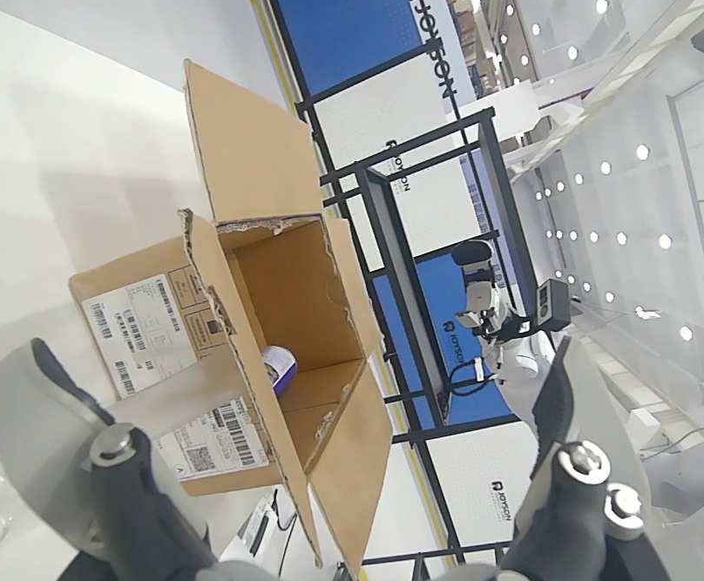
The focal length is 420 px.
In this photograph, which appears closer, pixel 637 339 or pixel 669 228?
pixel 669 228

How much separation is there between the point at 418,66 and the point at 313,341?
3045 millimetres

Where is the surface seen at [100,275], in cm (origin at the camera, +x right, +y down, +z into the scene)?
(-22.5, -1.4, 37.4)

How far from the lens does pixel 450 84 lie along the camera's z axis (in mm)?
3094

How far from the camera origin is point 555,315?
560 mm

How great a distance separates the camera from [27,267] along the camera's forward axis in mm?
343

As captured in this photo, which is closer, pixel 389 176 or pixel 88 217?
pixel 88 217

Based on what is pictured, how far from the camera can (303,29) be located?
3.286 metres

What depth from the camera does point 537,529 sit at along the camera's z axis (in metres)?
0.071

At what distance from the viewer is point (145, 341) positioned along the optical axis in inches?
14.65

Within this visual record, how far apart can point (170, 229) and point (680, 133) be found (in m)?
5.527

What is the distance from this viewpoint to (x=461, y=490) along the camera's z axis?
3.446 meters

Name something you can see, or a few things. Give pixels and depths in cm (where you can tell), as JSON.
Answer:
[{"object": "box", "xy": [251, 135], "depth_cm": 41.4}, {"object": "can", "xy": [278, 365]}]

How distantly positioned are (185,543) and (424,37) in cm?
359.8

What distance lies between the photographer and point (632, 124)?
4.842 metres

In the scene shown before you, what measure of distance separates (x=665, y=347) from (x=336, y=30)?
207.01 inches

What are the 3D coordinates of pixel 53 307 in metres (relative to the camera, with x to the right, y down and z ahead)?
(-0.256, 0.014, 0.354)
